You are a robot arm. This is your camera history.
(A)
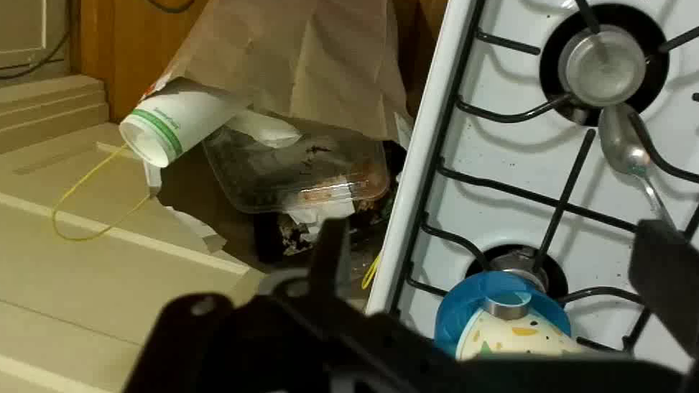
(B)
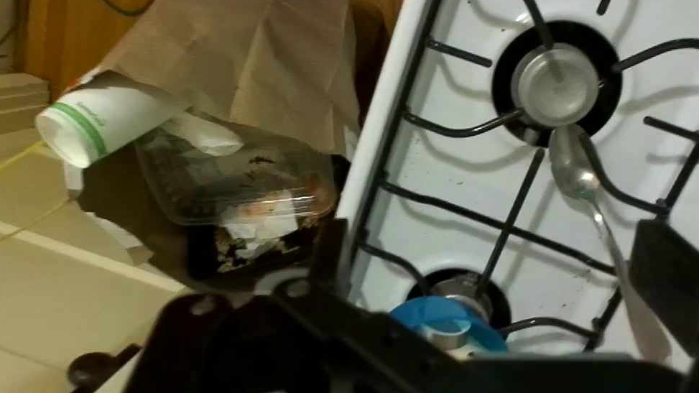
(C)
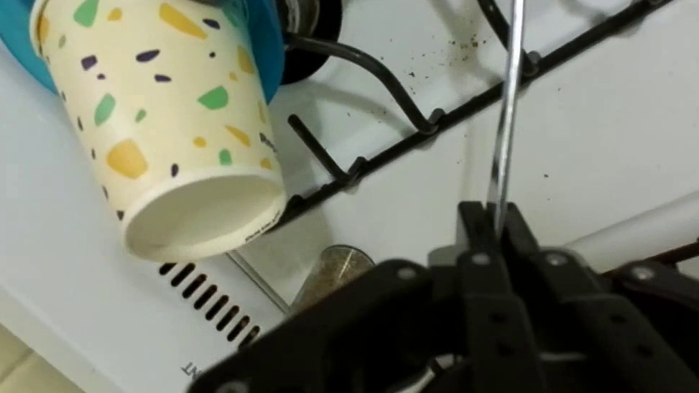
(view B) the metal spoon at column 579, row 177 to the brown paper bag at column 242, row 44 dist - 38.3 cm
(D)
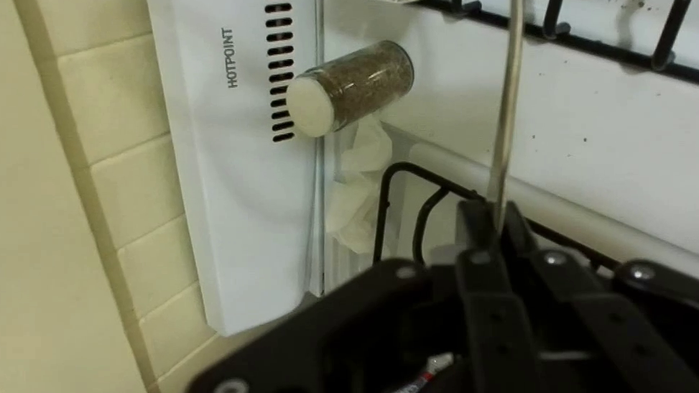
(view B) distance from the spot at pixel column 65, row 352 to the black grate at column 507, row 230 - 69.1 cm
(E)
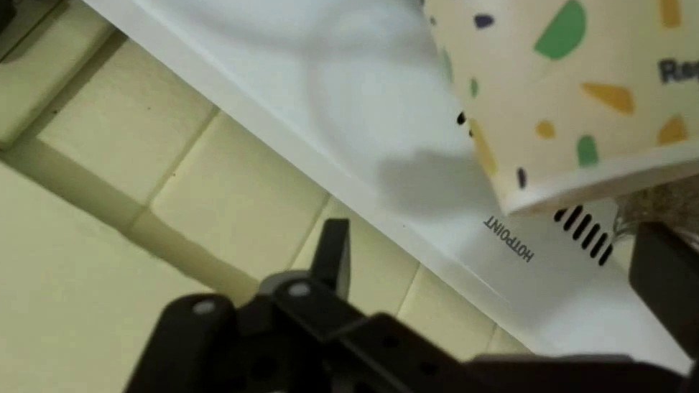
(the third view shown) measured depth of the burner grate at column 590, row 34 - 24.6 cm
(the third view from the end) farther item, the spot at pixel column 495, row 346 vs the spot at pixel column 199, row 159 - The spot at pixel column 199, row 159
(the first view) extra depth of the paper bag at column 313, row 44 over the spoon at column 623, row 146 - 21.4 cm
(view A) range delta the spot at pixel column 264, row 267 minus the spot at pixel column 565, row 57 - 30.8 cm
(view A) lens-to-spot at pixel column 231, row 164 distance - 72.9 cm
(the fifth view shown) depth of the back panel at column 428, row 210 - 28.3 cm
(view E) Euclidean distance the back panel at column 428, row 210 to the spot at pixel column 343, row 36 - 10.2 cm
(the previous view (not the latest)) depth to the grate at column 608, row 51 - 28.5 cm
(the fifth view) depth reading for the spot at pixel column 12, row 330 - 22.4 cm
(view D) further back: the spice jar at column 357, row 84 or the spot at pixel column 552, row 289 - The spice jar at column 357, row 84
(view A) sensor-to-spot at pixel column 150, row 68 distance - 159.4 cm
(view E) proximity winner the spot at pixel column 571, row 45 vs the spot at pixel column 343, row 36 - The spot at pixel column 571, row 45
